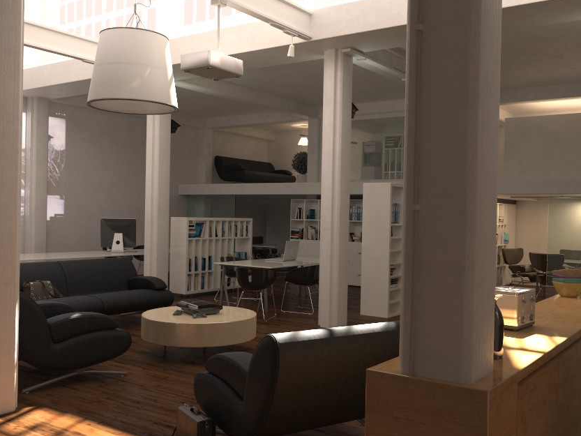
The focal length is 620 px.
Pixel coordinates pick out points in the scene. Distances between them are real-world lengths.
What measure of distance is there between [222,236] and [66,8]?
7.41 m

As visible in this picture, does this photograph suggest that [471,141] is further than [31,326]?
No

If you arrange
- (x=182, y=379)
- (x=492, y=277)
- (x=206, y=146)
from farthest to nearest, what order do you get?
(x=206, y=146) > (x=182, y=379) > (x=492, y=277)

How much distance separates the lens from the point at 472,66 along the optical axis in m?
3.11

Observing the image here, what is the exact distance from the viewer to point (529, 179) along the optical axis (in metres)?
14.3

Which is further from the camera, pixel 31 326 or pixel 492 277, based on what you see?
pixel 31 326

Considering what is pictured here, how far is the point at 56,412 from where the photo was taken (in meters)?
6.22

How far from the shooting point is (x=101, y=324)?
7335 millimetres

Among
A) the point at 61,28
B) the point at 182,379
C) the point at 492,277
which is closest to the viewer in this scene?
the point at 492,277

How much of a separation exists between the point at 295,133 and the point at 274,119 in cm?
445

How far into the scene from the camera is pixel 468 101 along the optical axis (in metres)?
3.11

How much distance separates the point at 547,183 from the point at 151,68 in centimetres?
942

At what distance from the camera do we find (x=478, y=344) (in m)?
3.18

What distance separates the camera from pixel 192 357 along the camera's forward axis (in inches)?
332

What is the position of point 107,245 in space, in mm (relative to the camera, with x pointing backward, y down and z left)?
(-16256, 707, 4758)

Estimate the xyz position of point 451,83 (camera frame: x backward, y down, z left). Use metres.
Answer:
(-3.16, -0.69, -0.83)

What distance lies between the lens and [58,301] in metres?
9.79

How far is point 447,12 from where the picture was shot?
318 cm

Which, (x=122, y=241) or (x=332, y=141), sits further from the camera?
(x=122, y=241)

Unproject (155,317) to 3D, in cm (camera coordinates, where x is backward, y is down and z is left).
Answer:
(-850, 136, 184)

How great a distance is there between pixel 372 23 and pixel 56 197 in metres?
11.4

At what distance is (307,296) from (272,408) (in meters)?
10.9

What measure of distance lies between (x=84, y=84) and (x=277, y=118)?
672cm
